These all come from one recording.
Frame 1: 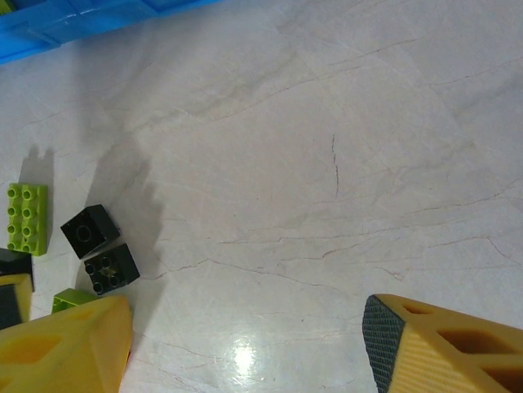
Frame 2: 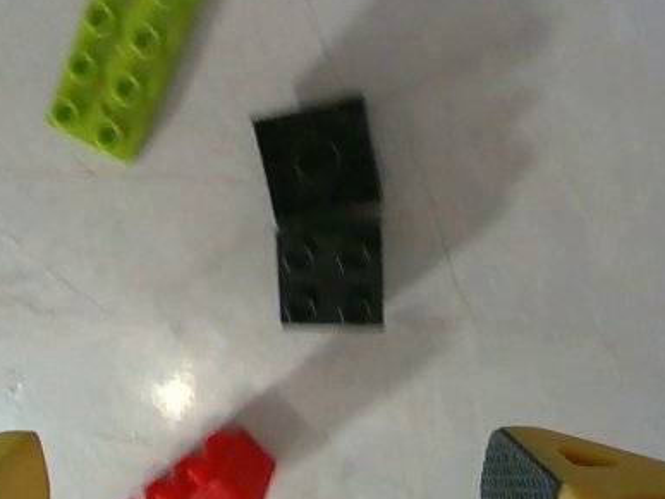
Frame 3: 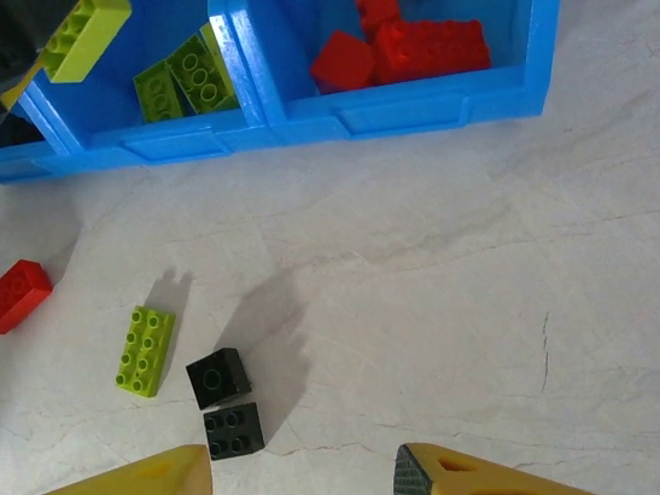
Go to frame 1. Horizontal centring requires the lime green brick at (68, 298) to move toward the right.
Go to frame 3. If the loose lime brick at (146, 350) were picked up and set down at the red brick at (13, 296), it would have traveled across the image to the left.
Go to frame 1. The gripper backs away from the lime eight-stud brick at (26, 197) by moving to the right.
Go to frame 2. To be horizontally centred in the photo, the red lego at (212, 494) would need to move right.
